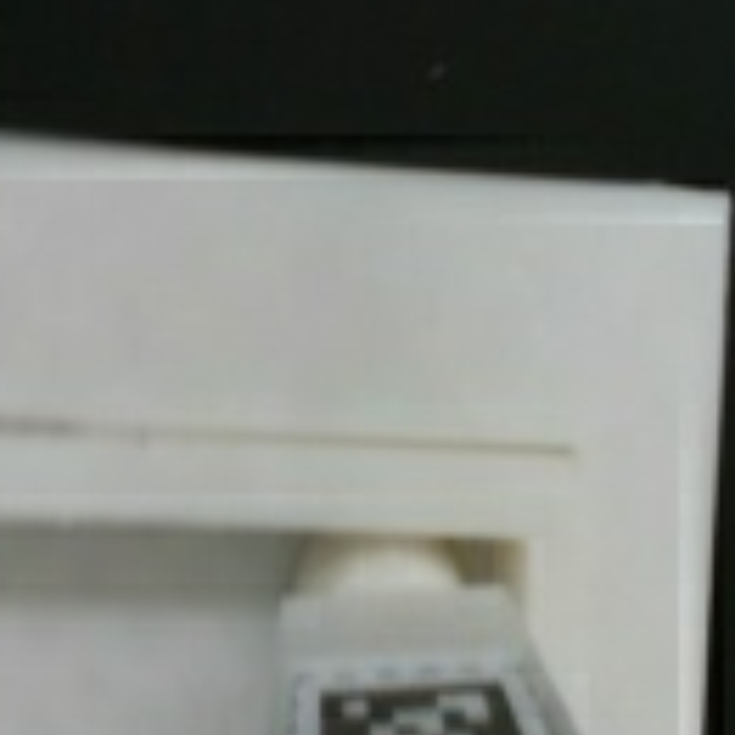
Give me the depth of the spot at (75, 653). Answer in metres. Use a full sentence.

In this image, the depth of the spot at (75, 653) is roughly 0.149 metres.

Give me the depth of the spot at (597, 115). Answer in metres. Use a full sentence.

In this image, the depth of the spot at (597, 115) is roughly 0.148 metres.

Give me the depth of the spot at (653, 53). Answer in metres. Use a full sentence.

In this image, the depth of the spot at (653, 53) is roughly 0.147 metres.

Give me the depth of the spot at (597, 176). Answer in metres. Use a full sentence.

In this image, the depth of the spot at (597, 176) is roughly 0.149 metres.

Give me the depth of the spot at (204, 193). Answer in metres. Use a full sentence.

In this image, the depth of the spot at (204, 193) is roughly 0.118 metres.

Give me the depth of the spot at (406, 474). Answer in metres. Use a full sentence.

In this image, the depth of the spot at (406, 474) is roughly 0.123 metres.

